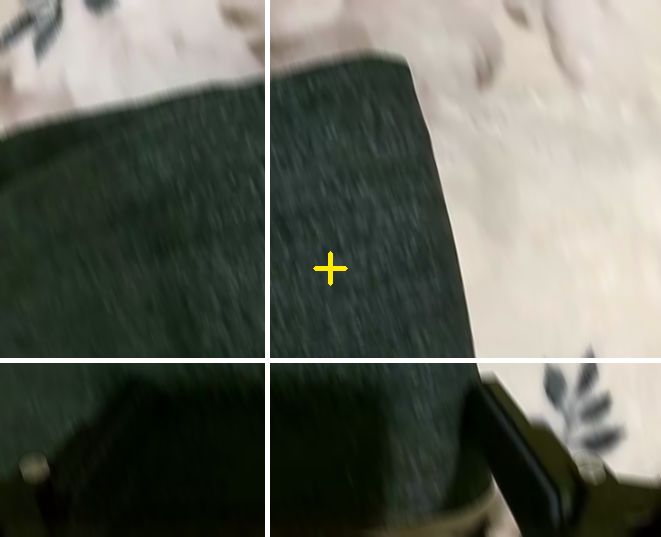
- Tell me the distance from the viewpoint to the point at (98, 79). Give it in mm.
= 127
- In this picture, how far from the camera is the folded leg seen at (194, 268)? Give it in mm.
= 99
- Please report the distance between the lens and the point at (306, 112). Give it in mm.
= 98
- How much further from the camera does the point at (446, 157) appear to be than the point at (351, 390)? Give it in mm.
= 30
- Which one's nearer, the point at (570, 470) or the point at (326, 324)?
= point at (570, 470)
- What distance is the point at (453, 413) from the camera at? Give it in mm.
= 101
